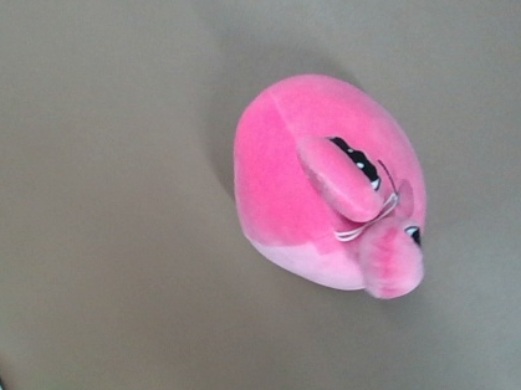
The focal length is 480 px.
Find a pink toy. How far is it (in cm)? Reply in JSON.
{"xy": [331, 191], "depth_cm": 27.4}
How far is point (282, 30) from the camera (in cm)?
41.4
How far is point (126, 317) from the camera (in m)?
0.546
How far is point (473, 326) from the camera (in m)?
0.460
